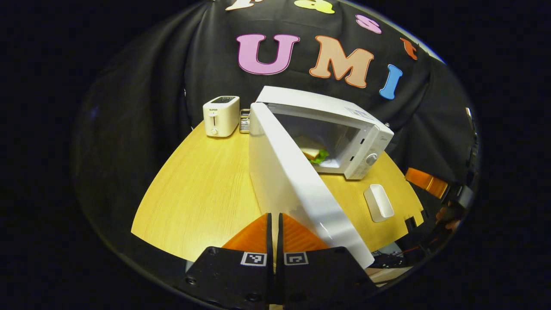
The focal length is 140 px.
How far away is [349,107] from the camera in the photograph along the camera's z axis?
0.386m

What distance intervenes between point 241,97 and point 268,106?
1.574 ft

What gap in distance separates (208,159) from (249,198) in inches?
8.86

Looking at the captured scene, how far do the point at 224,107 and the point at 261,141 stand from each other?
363 mm

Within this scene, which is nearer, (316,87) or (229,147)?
(229,147)

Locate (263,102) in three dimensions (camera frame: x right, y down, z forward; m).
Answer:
(-0.027, -0.138, 0.282)

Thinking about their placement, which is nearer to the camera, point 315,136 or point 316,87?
point 315,136

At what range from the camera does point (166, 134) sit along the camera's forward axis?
21.12 inches

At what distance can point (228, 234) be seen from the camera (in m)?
0.257

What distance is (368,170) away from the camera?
404 mm

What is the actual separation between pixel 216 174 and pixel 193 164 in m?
0.101

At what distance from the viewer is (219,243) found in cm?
23.3

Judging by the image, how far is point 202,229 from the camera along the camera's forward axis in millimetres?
250

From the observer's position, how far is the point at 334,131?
471mm

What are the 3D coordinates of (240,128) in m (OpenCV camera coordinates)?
(-0.159, -0.153, 0.601)

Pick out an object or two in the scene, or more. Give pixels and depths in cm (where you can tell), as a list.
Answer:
- tray (379, 202)
- small metal rack (244, 120): 60.4 cm
- white microwave (357, 129): 34.3 cm
- wooden table (202, 189): 34.1 cm
- toaster (221, 115): 48.7 cm

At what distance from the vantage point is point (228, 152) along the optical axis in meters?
0.491
